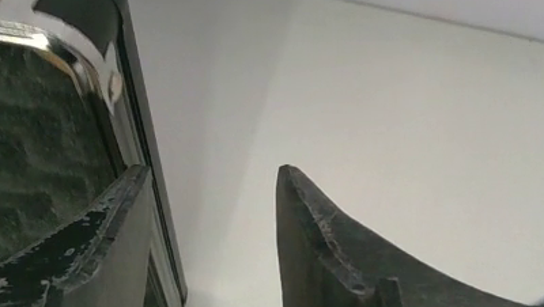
In this image, the depth of pixel (495, 98) is roughly 34.7 cm.
In this image, the depth of pixel (181, 87) is roughly 34.7 cm.
In this image, the depth of pixel (110, 179) is roughly 15.7 cm.
In this image, the depth of pixel (351, 235) is roughly 10.0 cm.
In this image, the depth of pixel (408, 272) is roughly 8.5 cm.
In this image, the depth of pixel (310, 64) is roughly 35.2 cm.
Pixel (395, 302) is at a depth of 7.0 cm.
Going straight from pixel (408, 272) to pixel (351, 235) covers 1.6 cm.
